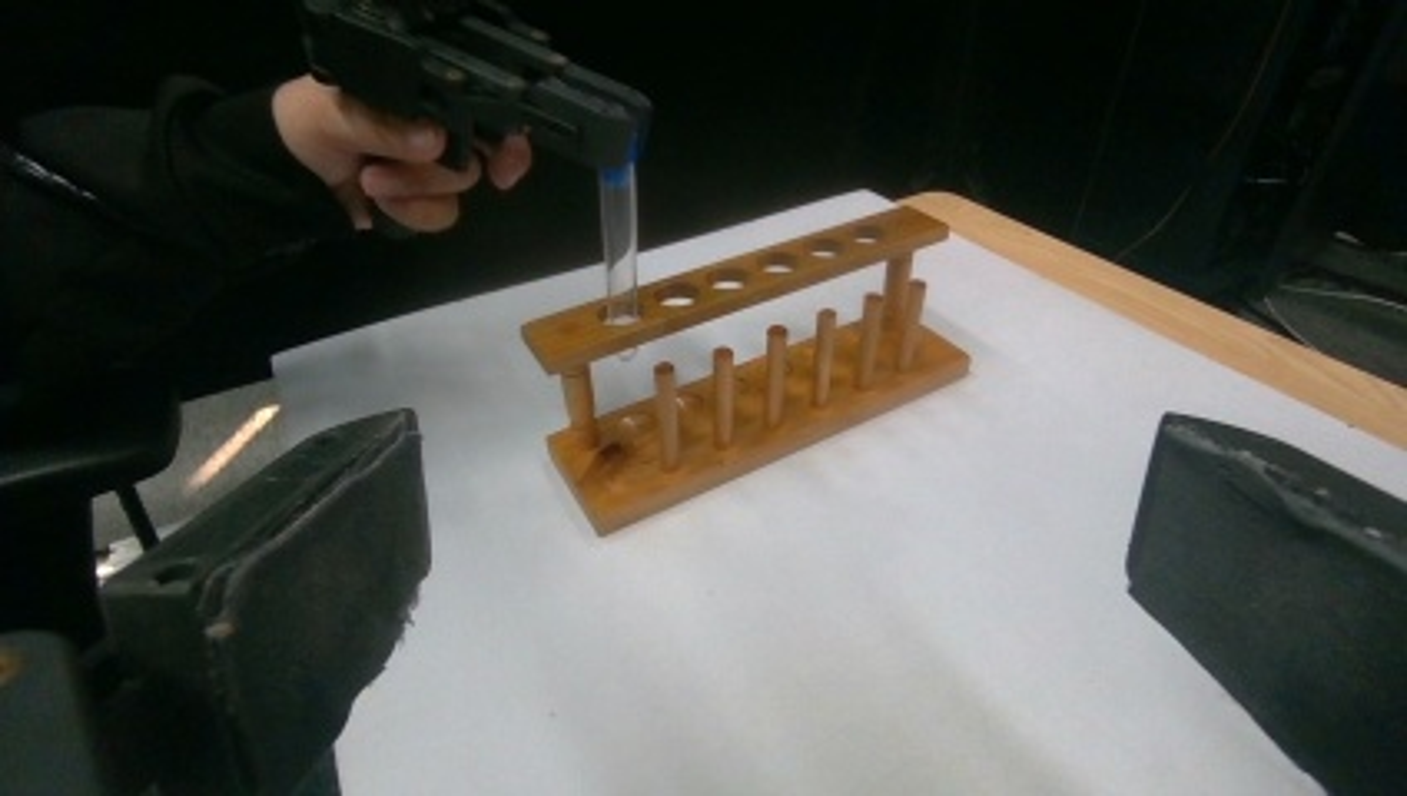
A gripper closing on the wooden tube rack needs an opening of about 10.4 cm.
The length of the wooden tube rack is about 19.8 cm.
